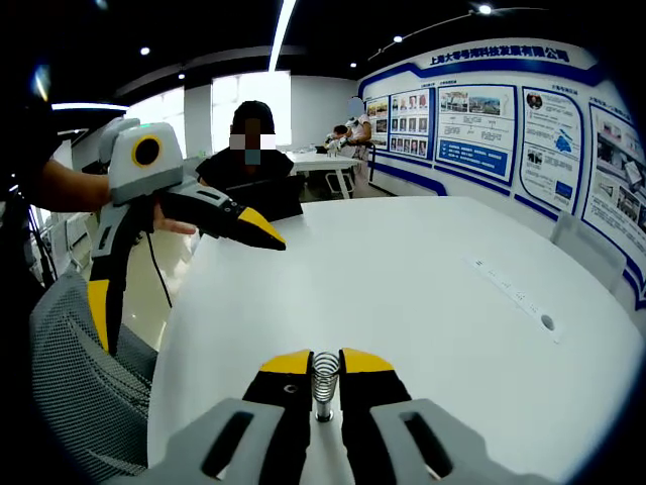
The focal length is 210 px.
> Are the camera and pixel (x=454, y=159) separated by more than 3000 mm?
no
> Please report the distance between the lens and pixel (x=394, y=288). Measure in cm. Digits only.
32.2
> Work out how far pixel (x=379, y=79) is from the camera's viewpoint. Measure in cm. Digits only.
299.6
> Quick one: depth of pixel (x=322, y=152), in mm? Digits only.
2968
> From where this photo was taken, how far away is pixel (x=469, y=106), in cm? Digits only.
155.6
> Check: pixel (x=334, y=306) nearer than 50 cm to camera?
yes
